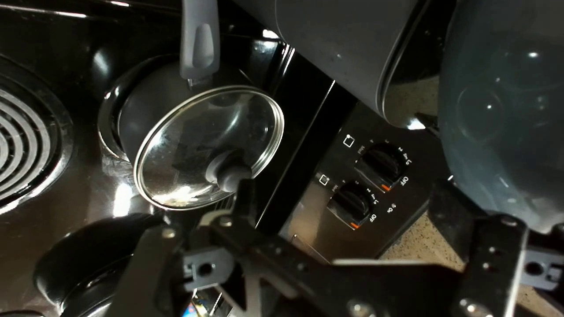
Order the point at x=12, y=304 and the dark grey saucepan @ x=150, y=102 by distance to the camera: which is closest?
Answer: The dark grey saucepan @ x=150, y=102 is nearer the lens.
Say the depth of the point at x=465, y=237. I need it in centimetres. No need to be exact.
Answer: Around 13 cm.
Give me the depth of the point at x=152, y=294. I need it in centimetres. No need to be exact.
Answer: Its depth is about 8 cm.
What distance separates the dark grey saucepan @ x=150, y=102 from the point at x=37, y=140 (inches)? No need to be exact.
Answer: Around 5 in.
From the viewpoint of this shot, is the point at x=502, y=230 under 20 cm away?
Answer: Yes.
